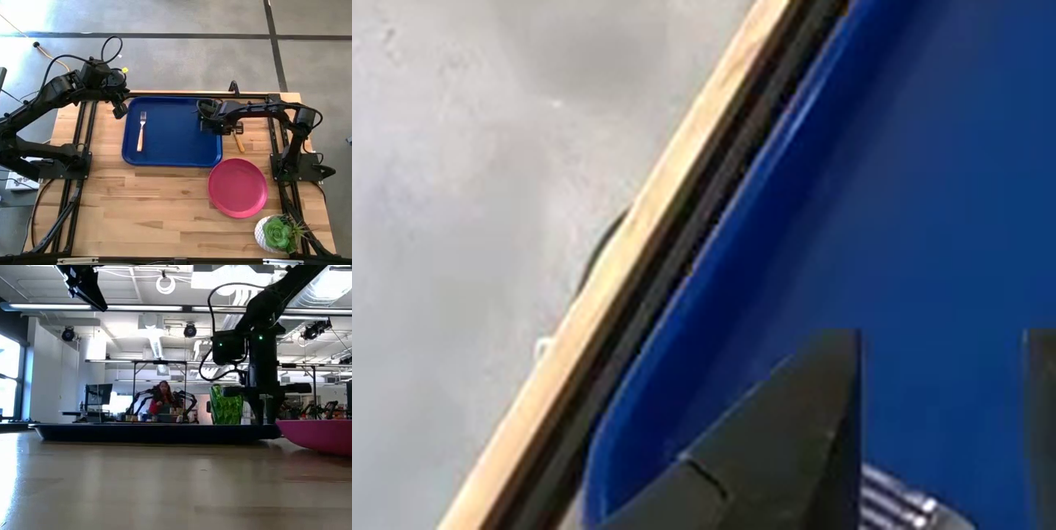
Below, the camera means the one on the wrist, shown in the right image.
Which is nearer to us in this shot, the spot at x=986, y=245 or the spot at x=810, y=437? Return JSON.
Answer: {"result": "spot at x=810, y=437"}
Which one is closer to the lens, the spot at x=532, y=163 or the spot at x=914, y=420, in this image? Return JSON.
Answer: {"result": "spot at x=914, y=420"}
Roughly how much farther back than the spot at x=898, y=426 is the spot at x=584, y=14 in centimetres? Return JSON.
Answer: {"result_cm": 122.0}
distance camera the spot at x=840, y=135
Answer in centimetres. Return JSON.
Answer: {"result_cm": 45.4}
